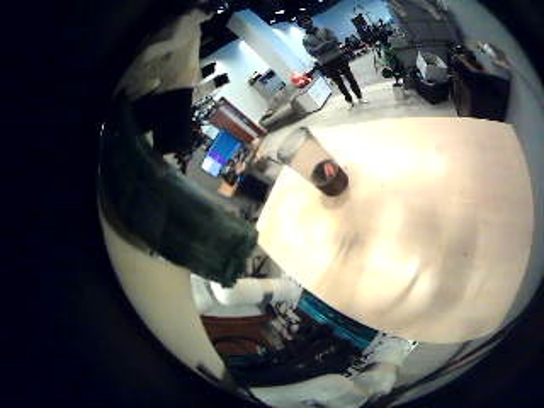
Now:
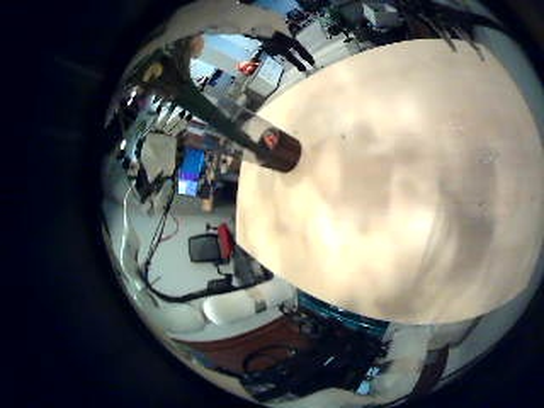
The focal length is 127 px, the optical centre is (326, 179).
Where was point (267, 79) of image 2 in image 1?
[315, 97]
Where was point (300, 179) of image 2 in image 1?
[337, 205]
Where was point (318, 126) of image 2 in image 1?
[364, 170]
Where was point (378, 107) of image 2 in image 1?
[412, 173]
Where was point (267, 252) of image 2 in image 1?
[285, 252]
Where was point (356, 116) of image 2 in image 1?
[395, 173]
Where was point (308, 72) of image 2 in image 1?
[353, 104]
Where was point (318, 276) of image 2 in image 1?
[330, 283]
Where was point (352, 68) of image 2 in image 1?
[401, 132]
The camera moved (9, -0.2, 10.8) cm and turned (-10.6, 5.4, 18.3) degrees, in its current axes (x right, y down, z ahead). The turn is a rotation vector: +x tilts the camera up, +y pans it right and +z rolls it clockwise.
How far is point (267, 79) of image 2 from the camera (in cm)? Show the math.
Same point in image 1: (315, 97)
Lens distortion: too large to triangulate
Estimated depth ≈ 197.7 cm
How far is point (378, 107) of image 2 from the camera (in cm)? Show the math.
Same point in image 1: (412, 173)
Lens distortion: too large to triangulate
Estimated depth ≈ 25.6 cm
